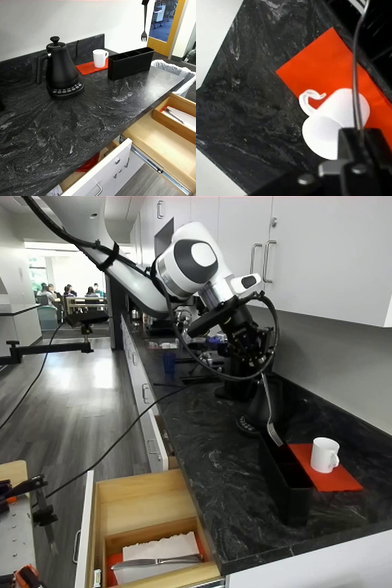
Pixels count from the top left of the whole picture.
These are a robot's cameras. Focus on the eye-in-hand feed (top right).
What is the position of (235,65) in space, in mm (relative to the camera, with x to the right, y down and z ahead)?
(-99, -54, 644)

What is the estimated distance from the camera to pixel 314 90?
581 mm

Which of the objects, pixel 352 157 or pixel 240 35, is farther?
pixel 240 35

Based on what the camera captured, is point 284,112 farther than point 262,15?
Yes

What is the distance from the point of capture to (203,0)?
626 mm

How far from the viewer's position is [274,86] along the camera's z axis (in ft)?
2.042

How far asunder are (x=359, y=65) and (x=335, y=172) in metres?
0.403

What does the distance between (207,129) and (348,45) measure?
28.7 cm

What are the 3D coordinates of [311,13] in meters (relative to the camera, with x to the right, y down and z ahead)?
(0.024, -0.115, 0.527)

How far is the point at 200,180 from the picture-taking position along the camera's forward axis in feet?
2.105

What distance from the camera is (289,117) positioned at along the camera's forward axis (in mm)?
641

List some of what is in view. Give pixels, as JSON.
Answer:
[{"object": "fork", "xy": [355, 55]}]

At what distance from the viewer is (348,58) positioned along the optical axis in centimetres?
53.1

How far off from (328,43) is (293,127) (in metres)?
0.176

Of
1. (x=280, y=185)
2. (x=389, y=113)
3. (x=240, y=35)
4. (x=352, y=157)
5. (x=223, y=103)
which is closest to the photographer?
(x=280, y=185)

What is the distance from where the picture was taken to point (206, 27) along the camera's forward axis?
64.8cm

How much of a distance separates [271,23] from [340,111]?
16.8cm

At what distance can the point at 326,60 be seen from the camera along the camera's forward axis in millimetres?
548
